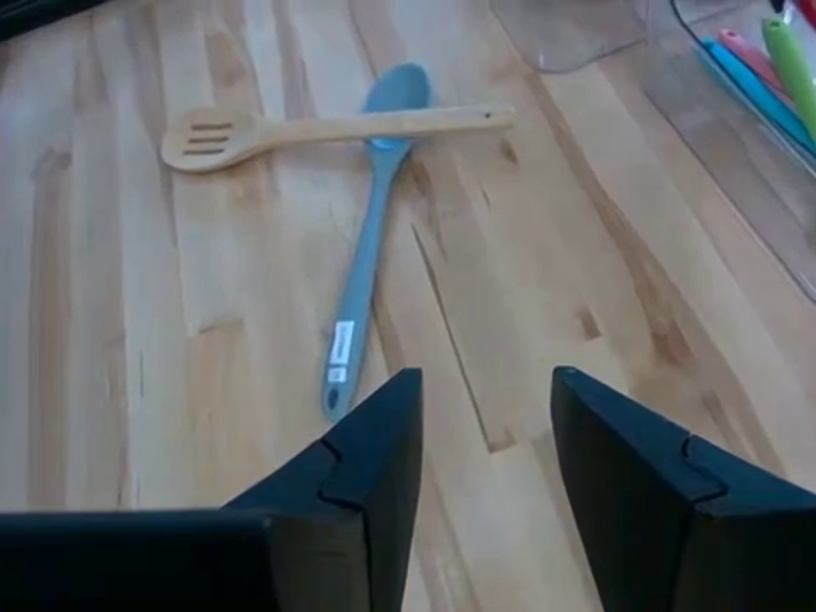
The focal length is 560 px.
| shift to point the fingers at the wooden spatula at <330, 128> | 10 cm to the left, 3 cm up |
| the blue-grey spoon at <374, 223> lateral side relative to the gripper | left |
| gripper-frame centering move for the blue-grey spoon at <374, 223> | 6 cm to the left, 3 cm down |
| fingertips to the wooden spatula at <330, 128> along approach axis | 34 cm |
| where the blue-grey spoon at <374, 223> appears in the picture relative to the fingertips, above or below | above |
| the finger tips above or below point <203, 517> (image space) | above |
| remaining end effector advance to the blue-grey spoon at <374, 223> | 28 cm |
